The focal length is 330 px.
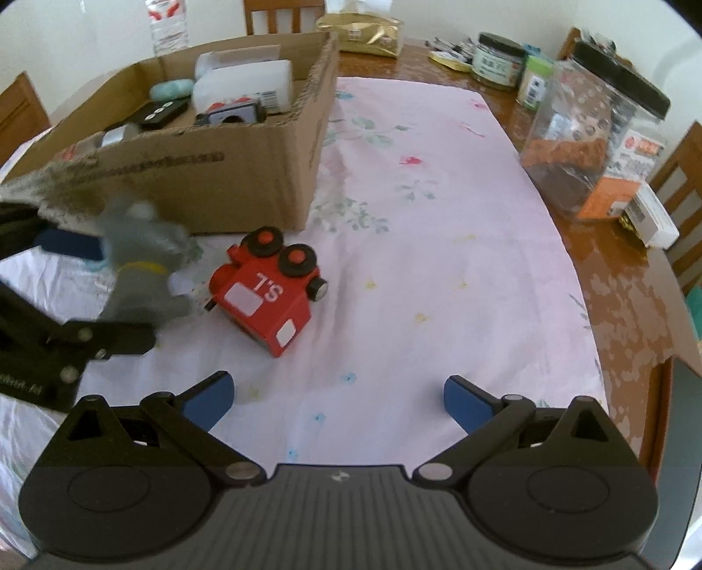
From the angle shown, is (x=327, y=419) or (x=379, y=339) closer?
(x=327, y=419)

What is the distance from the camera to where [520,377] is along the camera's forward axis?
6.00 inches

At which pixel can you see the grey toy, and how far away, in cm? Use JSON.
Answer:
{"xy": [140, 272], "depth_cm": 13.7}

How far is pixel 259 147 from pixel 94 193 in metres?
0.116

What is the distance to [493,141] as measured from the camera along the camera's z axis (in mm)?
270

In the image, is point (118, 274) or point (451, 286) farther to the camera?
point (451, 286)

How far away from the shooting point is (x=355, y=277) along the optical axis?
18.2cm

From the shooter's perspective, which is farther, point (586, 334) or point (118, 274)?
point (586, 334)

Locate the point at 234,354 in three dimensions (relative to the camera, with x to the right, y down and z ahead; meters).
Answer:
(-0.054, 0.027, 0.157)

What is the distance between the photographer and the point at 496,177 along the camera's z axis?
9.37 inches

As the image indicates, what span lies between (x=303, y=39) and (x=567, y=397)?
39.0cm

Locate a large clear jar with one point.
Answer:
[592,131]

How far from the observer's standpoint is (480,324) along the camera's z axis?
6.64 inches

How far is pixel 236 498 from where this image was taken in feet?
0.154

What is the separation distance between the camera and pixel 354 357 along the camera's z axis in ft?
0.518

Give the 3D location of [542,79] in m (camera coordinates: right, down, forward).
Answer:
(0.259, -0.287, 0.288)

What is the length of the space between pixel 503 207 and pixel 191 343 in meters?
0.230

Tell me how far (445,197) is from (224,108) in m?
0.166

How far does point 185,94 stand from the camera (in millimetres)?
275

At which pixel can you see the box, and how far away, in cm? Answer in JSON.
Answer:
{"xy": [197, 175], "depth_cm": 14.8}

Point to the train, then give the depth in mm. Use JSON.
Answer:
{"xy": [267, 298], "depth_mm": 141}
